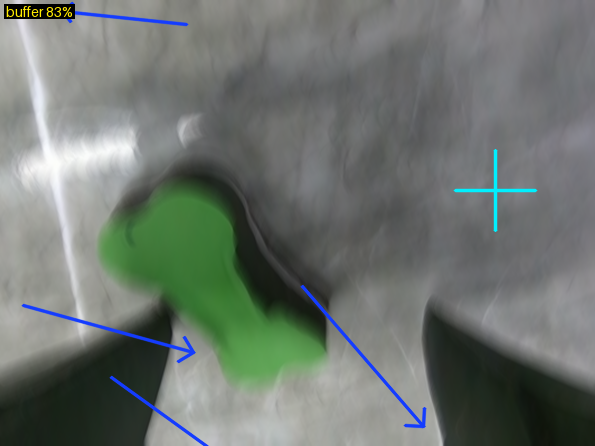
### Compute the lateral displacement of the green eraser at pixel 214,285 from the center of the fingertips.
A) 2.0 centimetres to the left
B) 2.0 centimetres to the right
A) 2.0 centimetres to the left

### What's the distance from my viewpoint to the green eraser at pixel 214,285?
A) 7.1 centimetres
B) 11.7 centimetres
B) 11.7 centimetres

